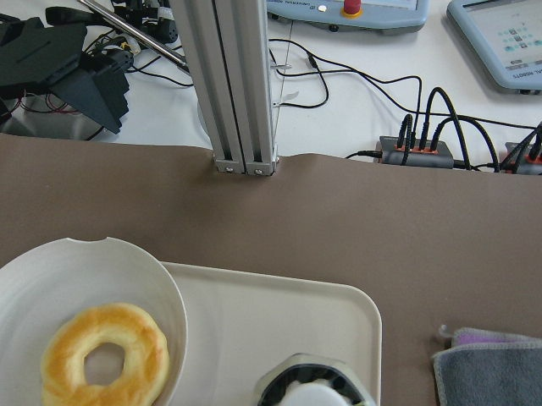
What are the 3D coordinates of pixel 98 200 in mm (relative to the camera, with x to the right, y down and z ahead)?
(-193, -2, 435)

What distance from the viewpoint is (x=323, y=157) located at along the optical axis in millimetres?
445

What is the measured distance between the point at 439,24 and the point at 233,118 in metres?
0.519

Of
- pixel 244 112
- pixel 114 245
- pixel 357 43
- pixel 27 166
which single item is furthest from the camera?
pixel 357 43

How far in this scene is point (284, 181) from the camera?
1.424 ft

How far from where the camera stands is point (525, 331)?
1.147 ft

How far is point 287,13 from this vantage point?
678 mm

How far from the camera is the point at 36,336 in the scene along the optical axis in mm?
356

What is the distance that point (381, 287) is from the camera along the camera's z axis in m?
0.375

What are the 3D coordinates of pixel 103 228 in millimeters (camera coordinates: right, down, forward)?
(-180, 29, 419)

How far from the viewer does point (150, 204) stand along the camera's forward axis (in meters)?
0.429

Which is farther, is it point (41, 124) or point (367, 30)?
point (367, 30)

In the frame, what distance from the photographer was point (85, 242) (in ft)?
1.243

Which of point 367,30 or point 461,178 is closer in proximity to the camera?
point 461,178

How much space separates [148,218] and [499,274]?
1.172ft

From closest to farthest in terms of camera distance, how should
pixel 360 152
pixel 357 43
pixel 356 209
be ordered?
1. pixel 356 209
2. pixel 360 152
3. pixel 357 43

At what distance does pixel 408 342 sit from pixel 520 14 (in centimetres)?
60.4

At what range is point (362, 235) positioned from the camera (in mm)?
401

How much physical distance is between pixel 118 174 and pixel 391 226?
0.309 m

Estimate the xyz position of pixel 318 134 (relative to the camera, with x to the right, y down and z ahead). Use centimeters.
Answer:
(6.9, -10.2, 59.1)

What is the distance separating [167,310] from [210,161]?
0.175 metres

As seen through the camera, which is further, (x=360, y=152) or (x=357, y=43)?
(x=357, y=43)

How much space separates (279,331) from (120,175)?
252 mm
